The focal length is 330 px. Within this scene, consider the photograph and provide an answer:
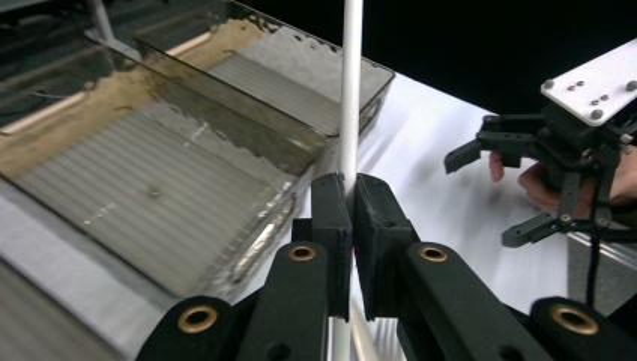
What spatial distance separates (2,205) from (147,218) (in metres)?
0.122

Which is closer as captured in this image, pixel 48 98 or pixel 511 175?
pixel 48 98

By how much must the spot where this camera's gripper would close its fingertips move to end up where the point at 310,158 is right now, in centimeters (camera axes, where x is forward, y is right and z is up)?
(16.5, -1.7, 2.6)

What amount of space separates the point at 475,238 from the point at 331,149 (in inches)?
7.11

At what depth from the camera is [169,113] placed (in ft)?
1.164

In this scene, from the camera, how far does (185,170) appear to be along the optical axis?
0.337 meters

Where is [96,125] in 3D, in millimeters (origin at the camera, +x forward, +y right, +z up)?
(355, -243, 60)

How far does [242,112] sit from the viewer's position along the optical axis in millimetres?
324

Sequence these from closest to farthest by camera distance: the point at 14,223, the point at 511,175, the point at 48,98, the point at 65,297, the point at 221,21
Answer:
1. the point at 65,297
2. the point at 14,223
3. the point at 48,98
4. the point at 511,175
5. the point at 221,21

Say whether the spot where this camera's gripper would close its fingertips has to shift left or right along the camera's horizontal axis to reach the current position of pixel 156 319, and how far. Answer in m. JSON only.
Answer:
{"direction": "left", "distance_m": 0.132}

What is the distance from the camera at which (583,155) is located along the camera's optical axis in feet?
0.851

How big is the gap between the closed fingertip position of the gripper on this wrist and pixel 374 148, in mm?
302

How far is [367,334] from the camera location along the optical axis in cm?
24.3

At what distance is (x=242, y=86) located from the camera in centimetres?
44.7

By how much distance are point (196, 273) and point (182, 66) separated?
0.681 feet

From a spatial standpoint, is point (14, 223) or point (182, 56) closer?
point (14, 223)

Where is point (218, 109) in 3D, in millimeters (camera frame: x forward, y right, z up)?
(301, -92, 66)

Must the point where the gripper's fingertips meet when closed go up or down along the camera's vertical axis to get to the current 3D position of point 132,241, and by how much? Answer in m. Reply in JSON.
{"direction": "down", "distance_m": 0.045}

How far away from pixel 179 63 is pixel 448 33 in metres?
0.633

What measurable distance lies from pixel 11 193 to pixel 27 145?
49 mm

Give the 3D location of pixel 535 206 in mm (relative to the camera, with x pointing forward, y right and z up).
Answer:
(383, 256, -31)

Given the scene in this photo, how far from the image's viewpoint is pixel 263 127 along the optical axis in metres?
0.287

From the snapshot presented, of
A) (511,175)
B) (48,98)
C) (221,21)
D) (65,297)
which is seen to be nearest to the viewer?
(65,297)

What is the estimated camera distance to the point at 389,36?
0.798 meters

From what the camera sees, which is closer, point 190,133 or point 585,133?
point 585,133

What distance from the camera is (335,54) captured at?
41.2 cm

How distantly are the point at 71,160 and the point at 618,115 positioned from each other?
18.86 inches
